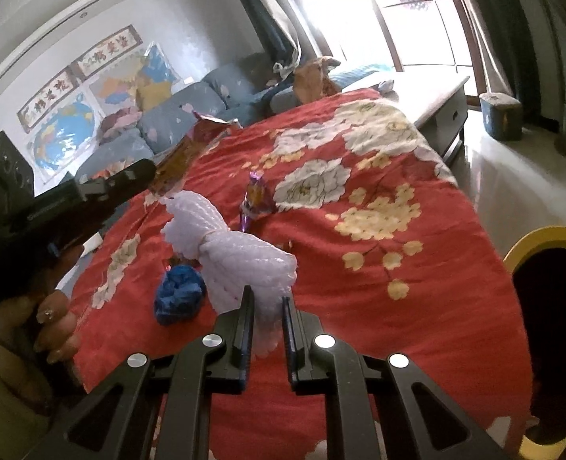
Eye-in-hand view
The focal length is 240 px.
Tell me if the spot at x=67, y=174 is beyond 0.82 m from the camera. (Y/N)
Answer: Y
Tell me if the spot at x=132, y=189 is beyond 0.082 m from the camera. (Y/N)
Answer: Y
Tell me if the spot at x=363, y=68 is beyond 0.6 m from the camera. (Y/N)
Answer: Y
Tell me if the spot at x=167, y=157 is beyond 0.4 m from the camera. (Y/N)
Answer: N
